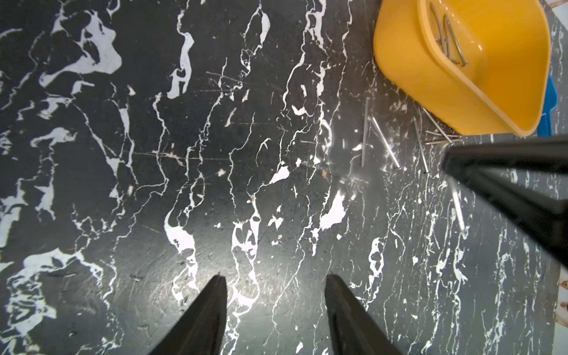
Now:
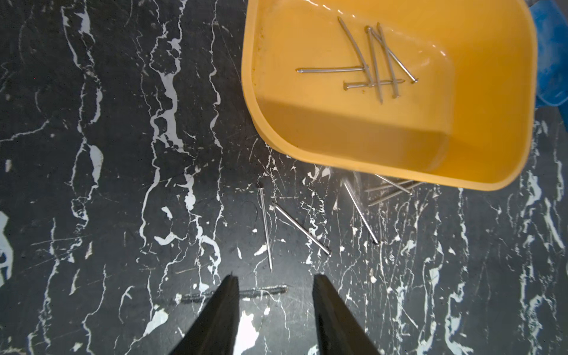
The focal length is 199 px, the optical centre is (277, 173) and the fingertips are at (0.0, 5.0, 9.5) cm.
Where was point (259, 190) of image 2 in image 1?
[364, 101]
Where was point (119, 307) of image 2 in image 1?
[257, 152]
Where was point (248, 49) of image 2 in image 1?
out of view
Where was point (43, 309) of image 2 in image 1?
[203, 130]
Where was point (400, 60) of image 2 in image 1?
[459, 45]
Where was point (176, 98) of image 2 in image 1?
[325, 5]
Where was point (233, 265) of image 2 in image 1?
[338, 151]
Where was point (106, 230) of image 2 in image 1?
[261, 85]
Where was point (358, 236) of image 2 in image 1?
[416, 163]
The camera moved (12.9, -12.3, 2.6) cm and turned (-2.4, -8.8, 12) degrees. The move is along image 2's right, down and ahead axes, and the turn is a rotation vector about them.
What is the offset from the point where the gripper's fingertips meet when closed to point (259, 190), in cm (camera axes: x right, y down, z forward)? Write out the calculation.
Same point in image 1: (364, 101)
Lens distortion: small
With the camera's turn undone = (364, 101) rotated by (2.4, 8.8, -12) degrees = (385, 64)
Disparity in x = 385 - 259 = 126 px
Pixels from centre = 385 - 277 = 108 px
Depth = (focal length * move right - pixels from centre * move ahead) / disparity = (199 * 12.9 - 108 * 2.6) / 126 = (2567.1 - 280.8) / 126 = 2286.3 / 126 = 18.1 cm
Right of the camera = (x - centre x) * depth / focal length = (259 - 277) * 18.1 / 199 = -1.6 cm
Down from the camera = (y - centre y) * depth / focal length = (190 - 173) * 18.1 / 199 = 1.5 cm
Offset = (right, down, depth) - fingertips = (-1.6, 1.5, 18.1) - (0.0, 5.0, 9.5) = (-1.6, -3.5, 8.6) cm
Between the fingers? no
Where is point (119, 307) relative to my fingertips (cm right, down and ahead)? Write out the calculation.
Same point in image 1: (257, 152)
Lens distortion: small
With the camera's turn undone = (257, 152) rotated by (2.4, 8.8, -12) degrees = (283, 145)
Disparity in x = 283 - 119 = 164 px
Pixels from centre = 283 - 277 = 6 px
Depth = (focal length * move right - pixels from centre * move ahead) / disparity = (199 * 12.9 - 6 * 2.6) / 164 = (2567.1 - 15.6) / 164 = 2551.5 / 164 = 15.6 cm
Right of the camera ~ -12.5 cm
Down from the camera ~ 9.9 cm
Offset = (right, down, depth) - fingertips = (-12.5, 9.9, 15.6) - (0.0, 5.0, 9.5) = (-12.5, 4.9, 6.1) cm
Between the fingers? no
